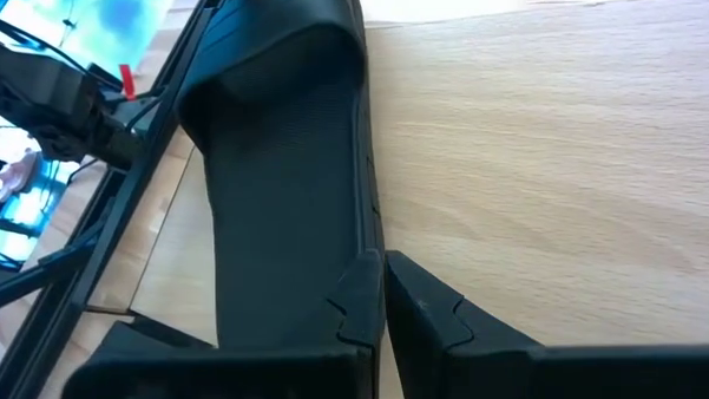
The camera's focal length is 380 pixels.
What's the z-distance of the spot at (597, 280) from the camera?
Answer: 0.15 m
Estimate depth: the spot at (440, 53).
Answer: 0.22 m
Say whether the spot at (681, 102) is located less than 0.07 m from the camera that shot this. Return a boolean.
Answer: false
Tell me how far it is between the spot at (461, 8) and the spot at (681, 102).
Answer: 0.12 m
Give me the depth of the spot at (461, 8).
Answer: 0.22 m
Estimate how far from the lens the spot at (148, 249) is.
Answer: 0.47 m
